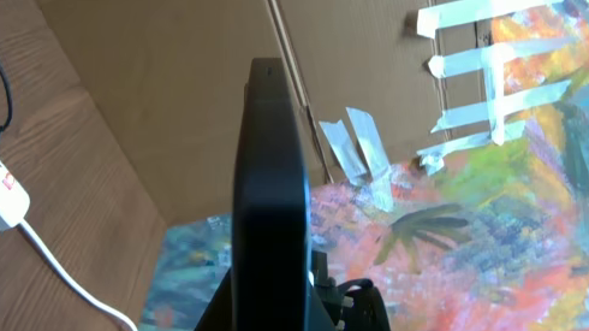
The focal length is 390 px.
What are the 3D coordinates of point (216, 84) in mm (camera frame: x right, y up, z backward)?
(-174, 180, -858)

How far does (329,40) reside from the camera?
2.728ft

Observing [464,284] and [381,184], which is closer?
[381,184]

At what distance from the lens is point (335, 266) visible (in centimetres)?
119.7

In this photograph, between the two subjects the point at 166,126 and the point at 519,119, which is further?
the point at 519,119

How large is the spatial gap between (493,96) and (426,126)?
16.9cm

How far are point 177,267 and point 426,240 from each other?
0.74 m

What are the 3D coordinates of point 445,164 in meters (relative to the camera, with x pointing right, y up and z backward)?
(0.392, 0.004, -1.041)

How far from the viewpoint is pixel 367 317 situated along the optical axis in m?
0.30

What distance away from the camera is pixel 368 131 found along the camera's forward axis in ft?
3.14

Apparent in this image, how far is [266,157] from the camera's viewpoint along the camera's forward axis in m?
0.06

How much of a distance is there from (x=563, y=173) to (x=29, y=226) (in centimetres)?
124.6

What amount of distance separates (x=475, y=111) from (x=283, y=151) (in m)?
1.00

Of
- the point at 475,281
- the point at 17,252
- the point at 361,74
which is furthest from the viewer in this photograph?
the point at 475,281

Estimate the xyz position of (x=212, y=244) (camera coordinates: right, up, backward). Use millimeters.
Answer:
(-239, -228, -1125)

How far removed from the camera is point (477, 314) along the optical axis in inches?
53.91

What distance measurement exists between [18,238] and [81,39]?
1.460ft

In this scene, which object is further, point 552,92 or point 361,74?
point 552,92

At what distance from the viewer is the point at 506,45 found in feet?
2.89

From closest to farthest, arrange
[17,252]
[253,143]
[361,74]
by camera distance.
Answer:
[253,143] → [17,252] → [361,74]

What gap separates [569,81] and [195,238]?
103.6cm

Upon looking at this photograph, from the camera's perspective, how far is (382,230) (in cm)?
113.7

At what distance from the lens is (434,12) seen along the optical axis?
2.703 feet
